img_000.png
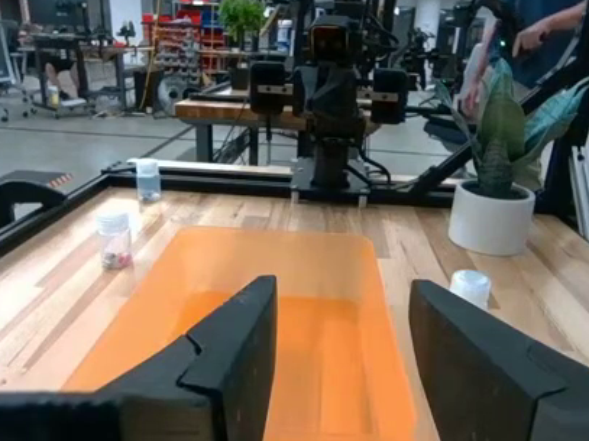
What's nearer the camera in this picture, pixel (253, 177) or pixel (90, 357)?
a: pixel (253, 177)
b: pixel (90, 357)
b
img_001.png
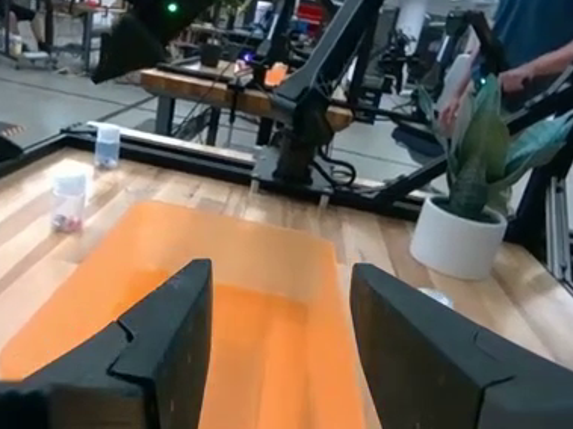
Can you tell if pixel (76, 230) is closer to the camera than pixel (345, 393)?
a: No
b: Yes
a
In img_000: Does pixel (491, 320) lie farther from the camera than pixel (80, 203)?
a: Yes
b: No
b
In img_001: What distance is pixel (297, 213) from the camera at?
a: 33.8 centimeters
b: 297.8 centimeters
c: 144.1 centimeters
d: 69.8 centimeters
d
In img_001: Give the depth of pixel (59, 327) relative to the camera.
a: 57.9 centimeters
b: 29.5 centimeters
b
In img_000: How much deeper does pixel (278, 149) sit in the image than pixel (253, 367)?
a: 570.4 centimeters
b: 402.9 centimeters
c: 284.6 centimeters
c
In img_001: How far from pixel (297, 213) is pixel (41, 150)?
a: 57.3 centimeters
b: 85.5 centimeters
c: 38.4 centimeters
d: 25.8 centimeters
c
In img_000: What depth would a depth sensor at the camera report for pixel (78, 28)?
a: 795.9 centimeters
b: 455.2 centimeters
b
